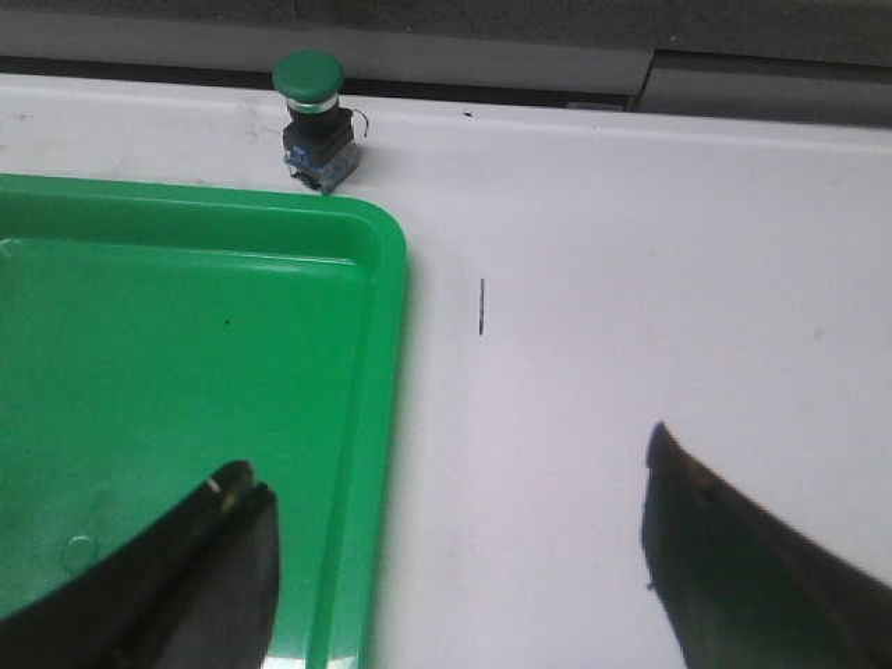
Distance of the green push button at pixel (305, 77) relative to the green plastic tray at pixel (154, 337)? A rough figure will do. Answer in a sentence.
From the green plastic tray at pixel (154, 337) to the green push button at pixel (305, 77) it is 159 millimetres.
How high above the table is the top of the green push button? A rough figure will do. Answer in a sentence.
Measured up from the table, the highest point of the green push button is at 75 millimetres.
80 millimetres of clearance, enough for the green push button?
yes
